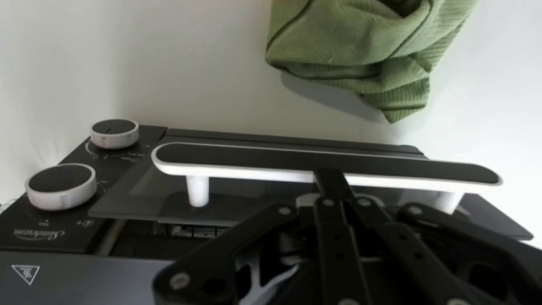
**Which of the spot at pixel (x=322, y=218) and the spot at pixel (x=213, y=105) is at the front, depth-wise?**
The spot at pixel (x=322, y=218).

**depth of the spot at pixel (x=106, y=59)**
About 33.9 cm.

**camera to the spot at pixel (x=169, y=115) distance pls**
About 36.4 cm.

